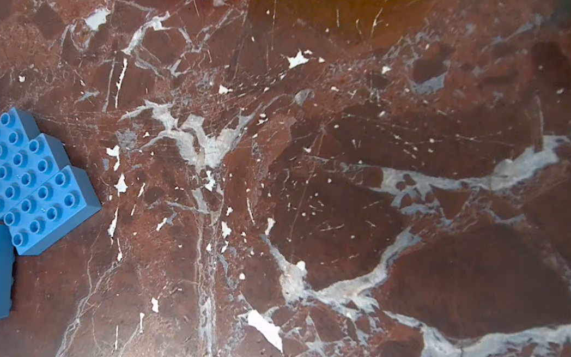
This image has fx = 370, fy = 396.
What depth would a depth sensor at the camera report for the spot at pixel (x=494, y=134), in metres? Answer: ~0.229 m
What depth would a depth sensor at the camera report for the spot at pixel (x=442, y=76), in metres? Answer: ~0.236 m
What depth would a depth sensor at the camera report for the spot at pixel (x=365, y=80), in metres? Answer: ~0.240 m
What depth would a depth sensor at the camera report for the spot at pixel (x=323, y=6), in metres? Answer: ~0.249 m
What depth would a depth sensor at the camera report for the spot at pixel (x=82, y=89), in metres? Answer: ~0.259 m
